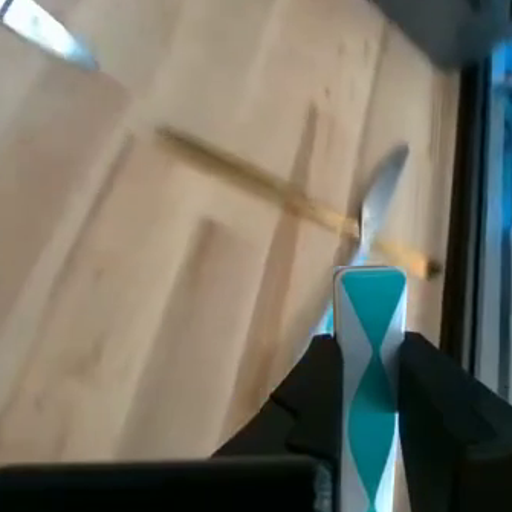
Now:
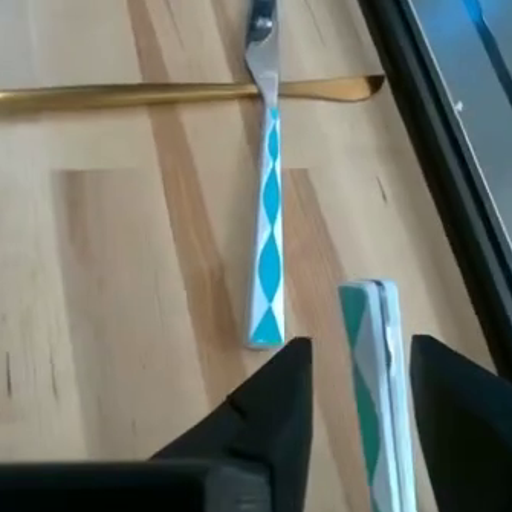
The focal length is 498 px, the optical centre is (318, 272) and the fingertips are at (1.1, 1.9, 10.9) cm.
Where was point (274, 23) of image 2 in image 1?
[393, 187]
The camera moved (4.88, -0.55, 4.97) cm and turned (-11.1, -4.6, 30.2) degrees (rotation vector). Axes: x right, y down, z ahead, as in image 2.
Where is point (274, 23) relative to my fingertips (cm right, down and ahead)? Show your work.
Same point in image 1: (393, 187)
Lens distortion: small
With the camera's turn undone = (393, 187) rotated by (11.1, 4.6, -30.2) degrees = (355, 46)
Parallax in x = 355 - 274 = 81 px
Pixels from centre = 355 - 318 = 37 px
Depth = (focal length * move right - pixels from centre * move ahead) / parallax = (498 * 4.88 - 37 * 4.97) / 81 = (2430.24 - 183.89) / 81 = 2246.35 / 81 = 27.7 cm
Right of the camera = (x - centre x) * depth / focal length = (274 - 318) * 27.7 / 498 = -2.4 cm
Down from the camera = (y - centre y) * depth / focal length = (23 - 272) * 27.7 / 498 = -13.8 cm
From the fingertips = (right, down, depth) - fingertips = (-2.4, -13.8, 27.7) - (1.1, 1.9, 10.9) = (-3.5, -15.7, 16.8) cm
Between the fingers? no
